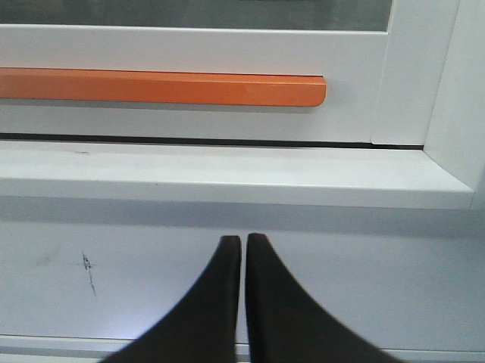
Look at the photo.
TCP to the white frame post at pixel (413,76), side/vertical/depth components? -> right by 0.156 m; up by 0.028 m; forward by 0.243 m
